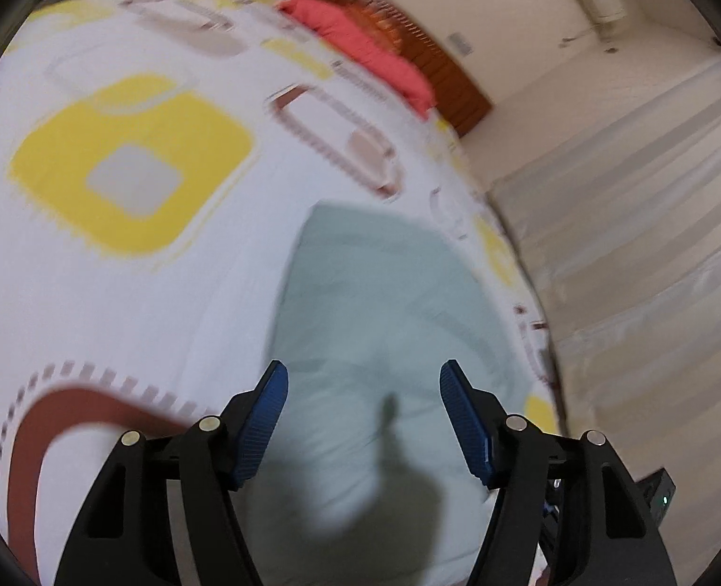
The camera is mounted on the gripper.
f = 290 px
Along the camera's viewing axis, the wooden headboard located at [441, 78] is 137.2 centimeters out.
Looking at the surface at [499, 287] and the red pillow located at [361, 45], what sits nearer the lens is the surface at [499, 287].
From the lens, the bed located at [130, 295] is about 12.6 centimeters away.
